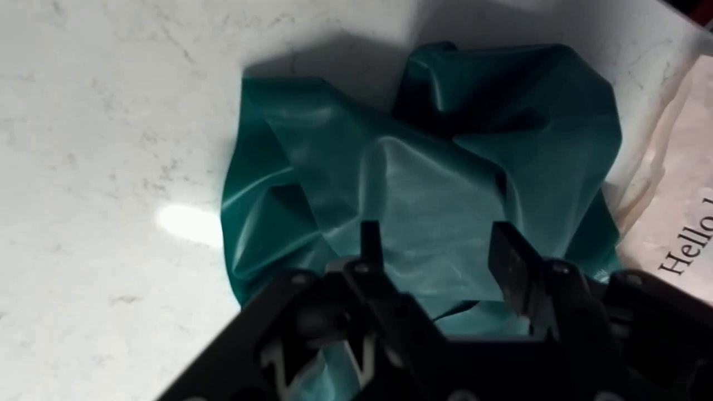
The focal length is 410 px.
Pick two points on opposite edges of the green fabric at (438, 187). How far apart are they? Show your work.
Actual size ≈ 17.5 cm
Edges: (225, 184), (600, 191)
Size in pixels = √((600 − 225)² + (191 − 184)²) = 375 px
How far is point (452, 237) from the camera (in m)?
0.206
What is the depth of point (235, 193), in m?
0.201
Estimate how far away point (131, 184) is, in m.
0.211
